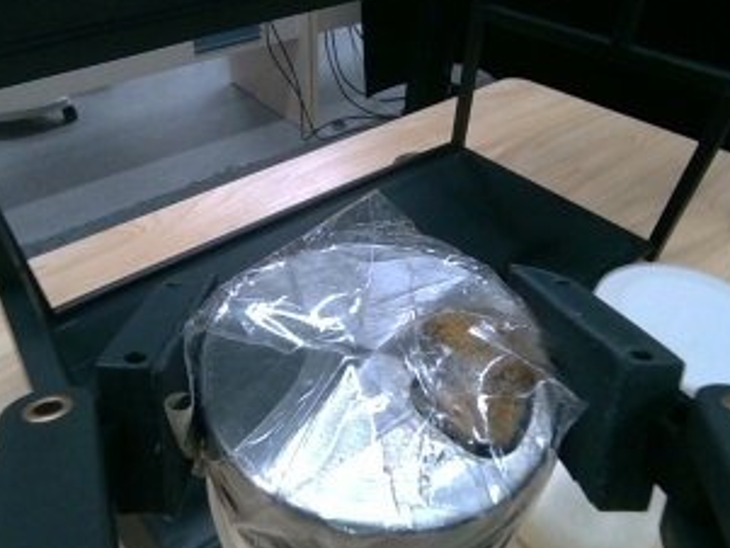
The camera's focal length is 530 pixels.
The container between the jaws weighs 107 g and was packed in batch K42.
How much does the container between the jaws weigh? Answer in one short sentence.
It weighs 107 g.
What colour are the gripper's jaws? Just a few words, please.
Black or very dark
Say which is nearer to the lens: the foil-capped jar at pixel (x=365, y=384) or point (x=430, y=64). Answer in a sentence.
The foil-capped jar at pixel (x=365, y=384) is closer.
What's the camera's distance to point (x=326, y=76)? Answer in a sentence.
It's 213.1 cm away.
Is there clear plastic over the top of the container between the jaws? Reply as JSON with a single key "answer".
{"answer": "yes"}
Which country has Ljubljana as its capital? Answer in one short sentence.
Ljubljana is the capital of Slovenia.
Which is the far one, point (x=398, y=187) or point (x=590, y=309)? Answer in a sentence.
It would be point (x=398, y=187).
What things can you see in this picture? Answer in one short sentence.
There is a silver-topped container covered in clear plastic, two dark gripper jaws, a white round object, a black frame, a wooden table and some cables.
